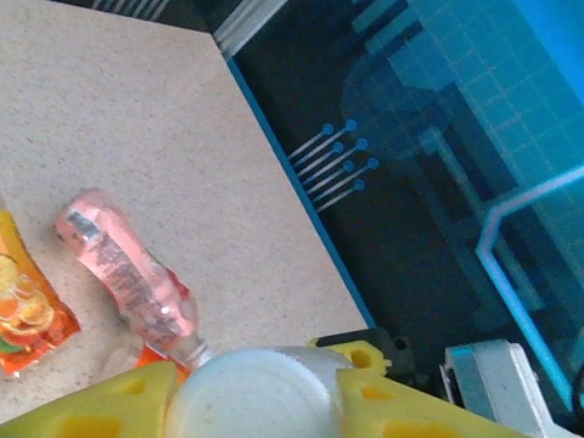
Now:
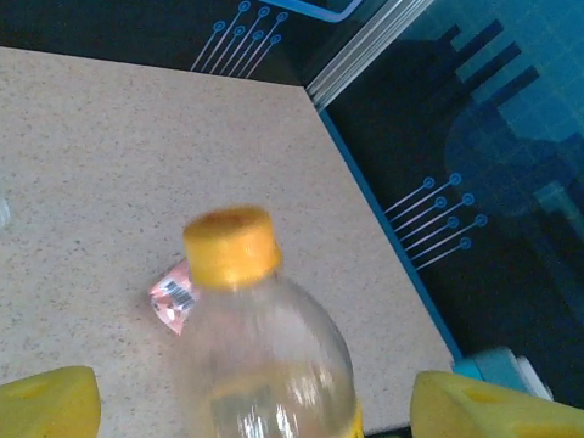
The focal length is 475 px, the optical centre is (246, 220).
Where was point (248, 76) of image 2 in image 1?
[154, 18]
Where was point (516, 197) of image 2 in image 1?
[402, 141]
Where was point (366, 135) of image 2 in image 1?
[271, 84]
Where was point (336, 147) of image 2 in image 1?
[242, 95]
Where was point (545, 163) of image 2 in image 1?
[427, 110]
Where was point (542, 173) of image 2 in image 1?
[424, 119]
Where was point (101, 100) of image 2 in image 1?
out of view
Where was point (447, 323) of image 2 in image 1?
[343, 259]
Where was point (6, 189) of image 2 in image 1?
out of view
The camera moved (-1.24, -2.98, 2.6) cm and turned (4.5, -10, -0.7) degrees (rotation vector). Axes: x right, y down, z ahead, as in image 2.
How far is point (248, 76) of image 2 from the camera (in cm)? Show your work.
In image 1: (154, 18)
Lens distortion: small
Corrected for the turn = (154, 18) rotated by (-4.5, 10, 0.7) degrees = (242, 63)
Shift in y = 63 − 76 = -13 px
Pixels from centre = 63 − 220 = -157 px
Depth = (focal length × move down − pixels from centre × move ahead) ÷ shift = (475 × (-2.98) − (-157) × 2.6) ÷ (-13) = (-1415.5 − (-408.2)) ÷ (-13) = -1007.3 ÷ (-13) = 77.5 cm
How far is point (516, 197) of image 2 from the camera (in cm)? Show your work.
In image 1: (402, 141)
Lens distortion: small
Corrected for the turn = (402, 141) rotated by (-4.5, 10, 0.7) degrees = (499, 177)
Shift in y = 177 − 197 = -20 px
Pixels from centre = 177 − 220 = -43 px
Depth = (focal length × move down − pixels from centre × move ahead) ÷ shift = (475 × (-2.98) − (-43) × 2.6) ÷ (-20) = (-1415.5 − (-111.8)) ÷ (-20) = -1303.7 ÷ (-20) = 65.2 cm
